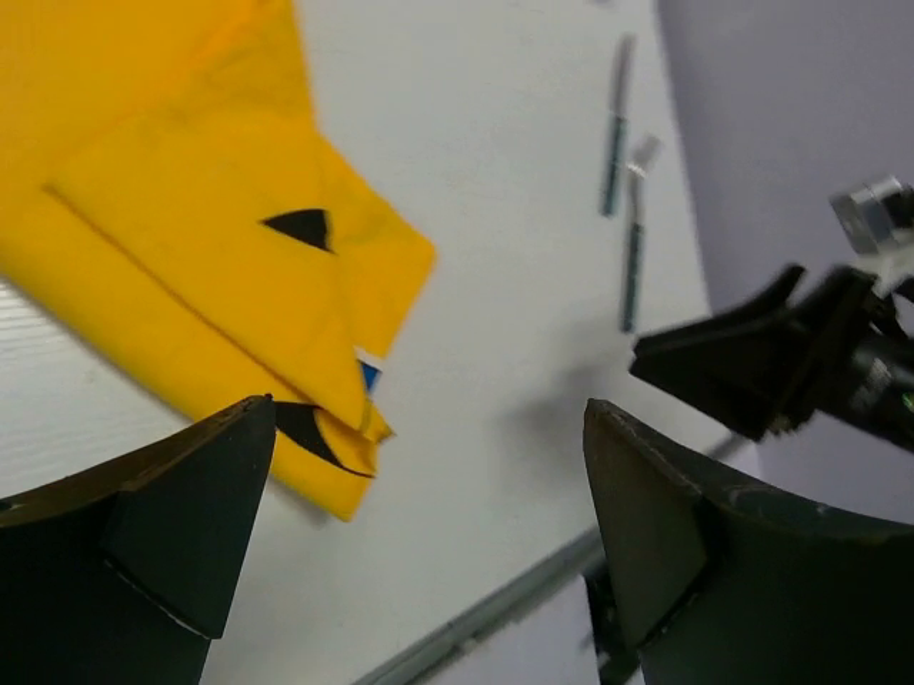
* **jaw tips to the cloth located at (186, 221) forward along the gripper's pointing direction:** 14.1 cm
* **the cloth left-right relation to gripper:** left
